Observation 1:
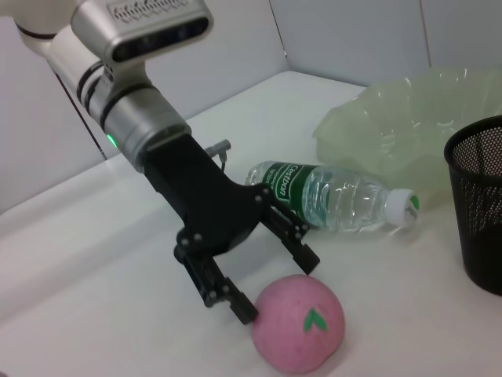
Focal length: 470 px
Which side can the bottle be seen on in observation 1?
right
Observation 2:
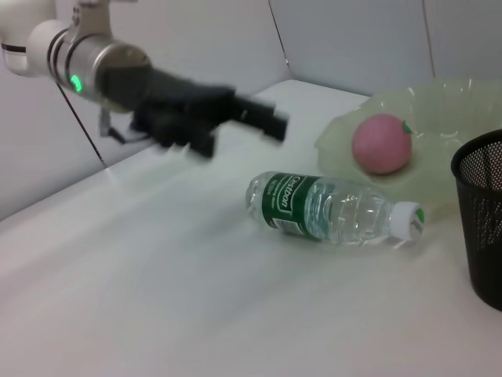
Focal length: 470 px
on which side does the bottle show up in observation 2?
right
